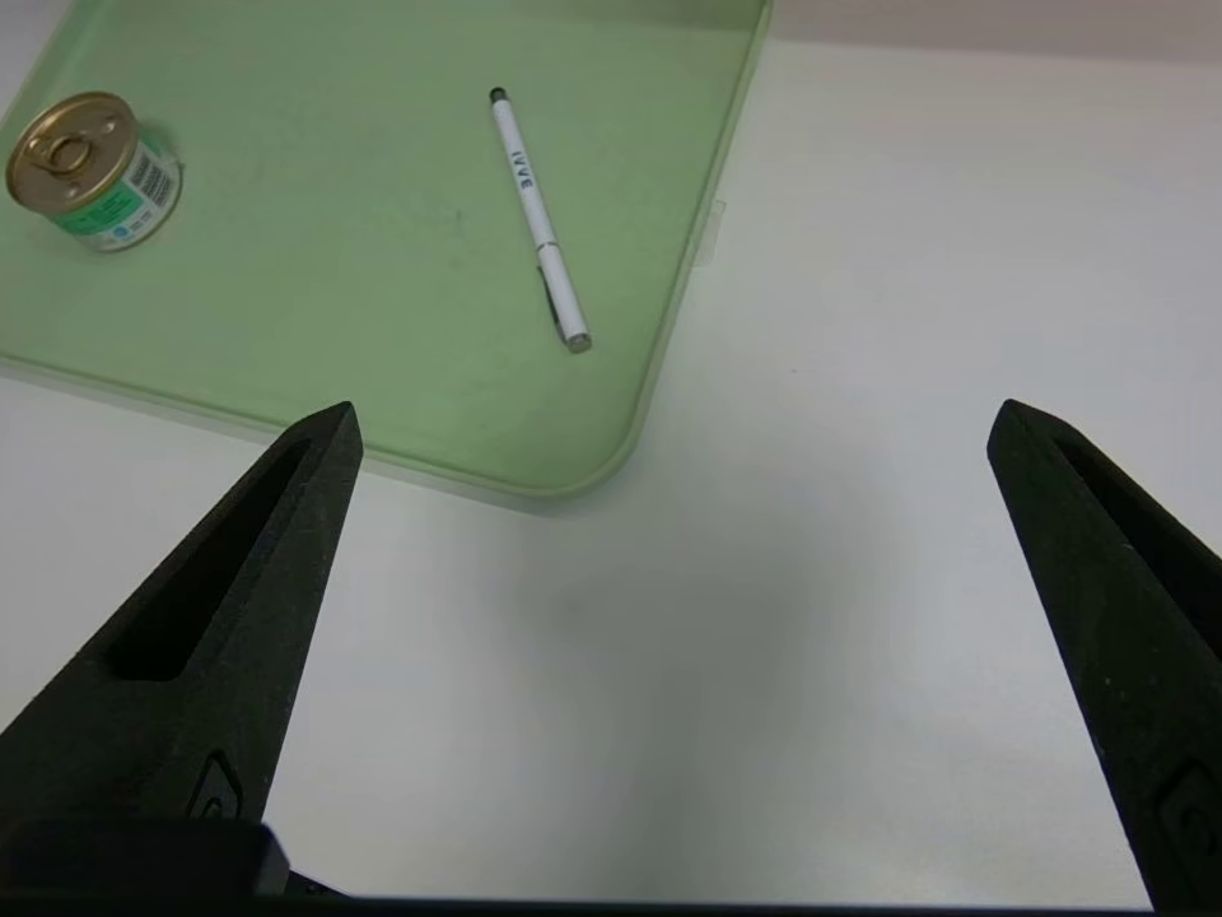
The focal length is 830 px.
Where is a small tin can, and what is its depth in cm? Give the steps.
Position in the image: (93, 173)
Endpoints: (31, 125), (165, 215)
Span in the image = √((165 - 31)² + (215 - 125)²) = 161 px
Real span ≈ 7.2 cm
Depth = focal length · real span / span in the image = 830 · 7.2 / 161 = 37.1 cm
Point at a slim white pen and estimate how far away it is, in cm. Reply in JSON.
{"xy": [563, 297], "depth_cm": 31.8}
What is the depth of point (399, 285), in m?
0.35
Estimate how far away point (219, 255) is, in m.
0.38
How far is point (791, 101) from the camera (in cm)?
33.9
